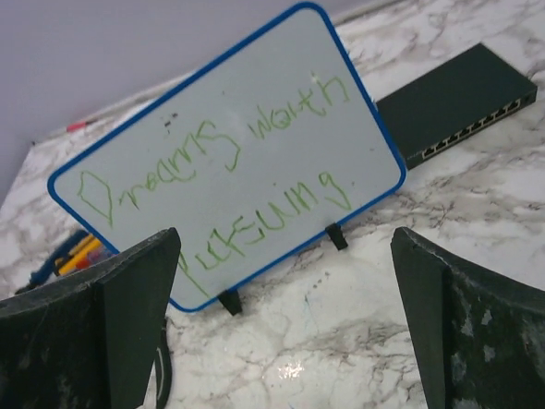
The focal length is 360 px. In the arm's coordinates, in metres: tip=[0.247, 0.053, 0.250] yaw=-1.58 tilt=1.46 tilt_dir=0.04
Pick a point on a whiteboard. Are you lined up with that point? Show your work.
Whiteboard: pixel (268, 148)
Where the gripper would land if it went straight down: (395, 340)
Gap right in the picture ≈ -0.073 m
Gap up in the picture ≈ 0.157 m
Picture right, in the arm's axes = (cos(yaw), sin(yaw)) = (cos(-1.58), sin(-1.58)) = (-0.009, -1.000)
Picture up, in the arm's axes = (-sin(yaw), cos(yaw)) = (1.000, -0.009)
Move = gap right · picture right + gap up · picture up = -0.073 · (-0.009, -1.000) + 0.157 · (1.000, -0.009) = (0.158, 0.072) m
New position = tip + move = (0.247, 0.053) + (0.158, 0.072) = (0.405, 0.125) m
Distance to move = √(0.158² + 0.072²) = 0.174 m
Lined up (within 0.02 m)? 0.174 ≥ 0.02, so no
